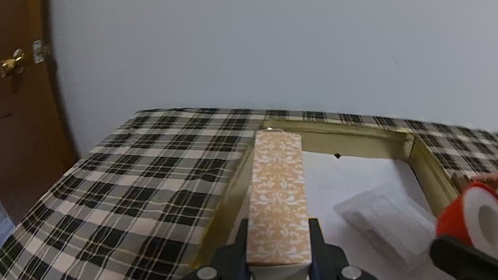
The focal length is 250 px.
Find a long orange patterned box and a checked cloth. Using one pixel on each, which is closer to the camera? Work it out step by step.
Long orange patterned box: at (278, 249), depth: about 8.9 cm
Checked cloth: at (125, 216), depth: about 21.1 cm
Depths: 8.9 < 21.1
Closer to the camera: long orange patterned box
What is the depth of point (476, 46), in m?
0.340
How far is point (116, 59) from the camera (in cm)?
42.4
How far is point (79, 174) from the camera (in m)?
0.269
